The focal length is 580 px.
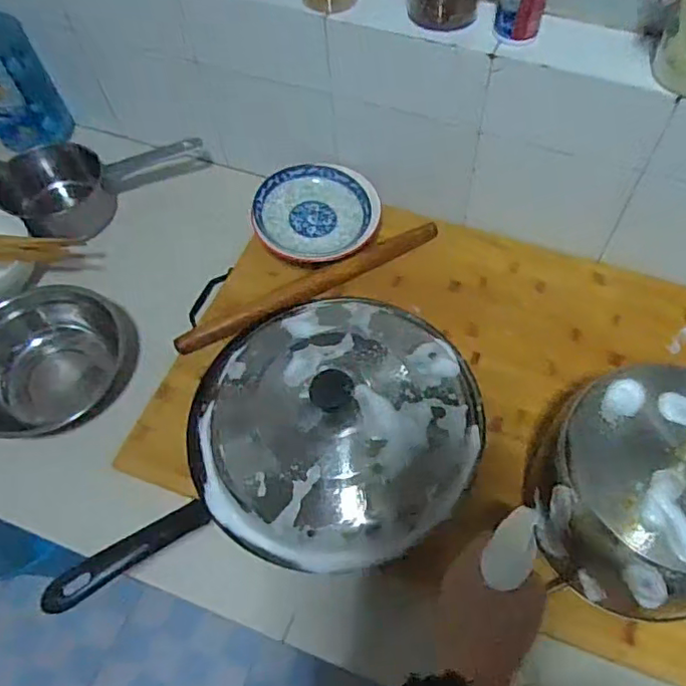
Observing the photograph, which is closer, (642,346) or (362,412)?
(362,412)

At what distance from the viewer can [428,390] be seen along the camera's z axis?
58.0 cm

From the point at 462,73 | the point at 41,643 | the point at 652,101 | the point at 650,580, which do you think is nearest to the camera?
the point at 650,580

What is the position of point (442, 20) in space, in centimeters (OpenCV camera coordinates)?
(11.4, -36.5, 66.0)

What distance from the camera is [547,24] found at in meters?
0.641

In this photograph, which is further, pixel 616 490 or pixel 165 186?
pixel 165 186

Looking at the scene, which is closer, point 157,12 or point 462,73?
point 462,73

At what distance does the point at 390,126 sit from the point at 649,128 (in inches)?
12.47

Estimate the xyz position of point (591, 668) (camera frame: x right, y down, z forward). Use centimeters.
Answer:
(24.4, 32.0, 54.8)

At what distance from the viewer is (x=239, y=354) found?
2.170 ft

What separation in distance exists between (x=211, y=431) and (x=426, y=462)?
22.8 centimetres

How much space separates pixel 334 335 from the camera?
0.623 metres

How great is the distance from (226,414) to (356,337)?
15.6 centimetres

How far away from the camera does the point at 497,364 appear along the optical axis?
728 millimetres

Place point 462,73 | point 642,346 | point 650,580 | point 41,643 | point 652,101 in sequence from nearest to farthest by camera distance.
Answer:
1. point 650,580
2. point 652,101
3. point 462,73
4. point 642,346
5. point 41,643

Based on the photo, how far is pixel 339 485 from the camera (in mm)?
544

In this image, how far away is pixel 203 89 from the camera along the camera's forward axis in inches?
35.14

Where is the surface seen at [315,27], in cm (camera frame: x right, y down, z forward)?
(-3.1, -37.2, 69.8)

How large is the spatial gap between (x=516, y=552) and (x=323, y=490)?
0.631 feet

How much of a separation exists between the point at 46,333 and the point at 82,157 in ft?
0.920

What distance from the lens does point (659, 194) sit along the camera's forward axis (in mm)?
689

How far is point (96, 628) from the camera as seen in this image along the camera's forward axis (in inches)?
49.66

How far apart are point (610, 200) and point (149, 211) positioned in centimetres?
68.6
